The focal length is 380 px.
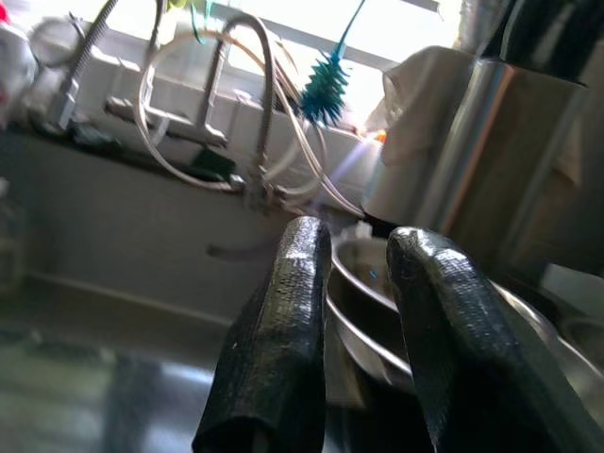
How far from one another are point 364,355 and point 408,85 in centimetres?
39.8

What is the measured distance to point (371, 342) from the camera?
198mm

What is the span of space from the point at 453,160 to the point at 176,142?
1.346ft

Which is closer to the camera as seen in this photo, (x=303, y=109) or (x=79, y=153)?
(x=303, y=109)

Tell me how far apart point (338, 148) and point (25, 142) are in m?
0.467

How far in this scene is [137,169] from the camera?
0.566 meters

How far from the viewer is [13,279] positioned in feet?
1.835

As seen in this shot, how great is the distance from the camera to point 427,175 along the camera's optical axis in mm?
462

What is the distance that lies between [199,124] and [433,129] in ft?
1.103

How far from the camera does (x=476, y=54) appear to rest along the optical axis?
1.456 feet

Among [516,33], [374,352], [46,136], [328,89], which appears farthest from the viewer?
[46,136]

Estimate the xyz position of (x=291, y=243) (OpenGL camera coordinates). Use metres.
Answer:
(-0.003, -0.005, -0.083)

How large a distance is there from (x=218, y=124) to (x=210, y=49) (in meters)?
0.107

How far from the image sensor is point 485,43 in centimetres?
41.9

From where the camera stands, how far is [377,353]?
0.194 meters

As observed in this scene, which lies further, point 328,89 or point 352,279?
point 328,89

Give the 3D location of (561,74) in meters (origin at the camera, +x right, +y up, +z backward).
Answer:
(0.257, 0.150, -0.379)

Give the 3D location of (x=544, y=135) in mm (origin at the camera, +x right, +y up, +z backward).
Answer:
(238, 87, -376)

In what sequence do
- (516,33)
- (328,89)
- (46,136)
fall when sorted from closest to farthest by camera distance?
(516,33) → (328,89) → (46,136)

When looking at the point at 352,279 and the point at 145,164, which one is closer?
the point at 352,279

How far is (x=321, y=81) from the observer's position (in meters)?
0.463

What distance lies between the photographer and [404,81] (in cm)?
49.6

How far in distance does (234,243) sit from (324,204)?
0.511 feet
